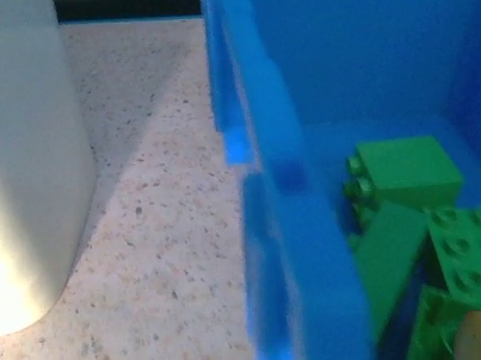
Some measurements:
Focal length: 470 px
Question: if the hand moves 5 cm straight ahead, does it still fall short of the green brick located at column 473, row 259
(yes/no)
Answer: yes

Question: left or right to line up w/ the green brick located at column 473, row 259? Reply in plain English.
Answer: In this image, the green brick located at column 473, row 259 sits on the gripper's right.

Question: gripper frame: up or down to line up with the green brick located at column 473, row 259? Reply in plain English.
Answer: In the gripper frame, the vertical direction toward the green brick located at column 473, row 259 is down.

